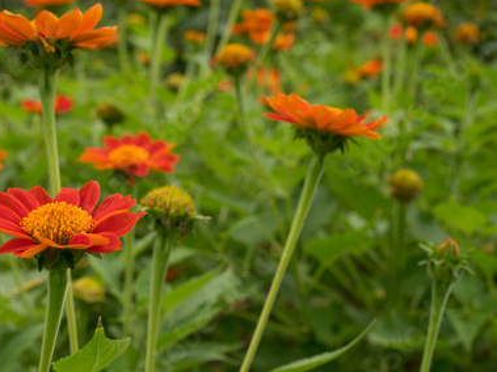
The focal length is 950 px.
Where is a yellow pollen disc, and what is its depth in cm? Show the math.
Location: (58, 222)
Endpoints: (20, 224), (95, 222)
Size in pixels = √((95 - 20)² + (224 - 222)²) = 75 px
Actual size ≈ 3.1 cm
Depth = focal length × actual size / size in pixels = 950 × 3.1 / 75 = 39.3 cm
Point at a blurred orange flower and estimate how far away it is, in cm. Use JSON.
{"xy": [49, 29], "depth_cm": 43.0}
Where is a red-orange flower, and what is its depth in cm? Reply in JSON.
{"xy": [58, 220], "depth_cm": 39.4}
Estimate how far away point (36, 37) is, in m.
0.430
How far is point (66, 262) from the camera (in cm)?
38.9
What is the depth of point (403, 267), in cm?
68.9
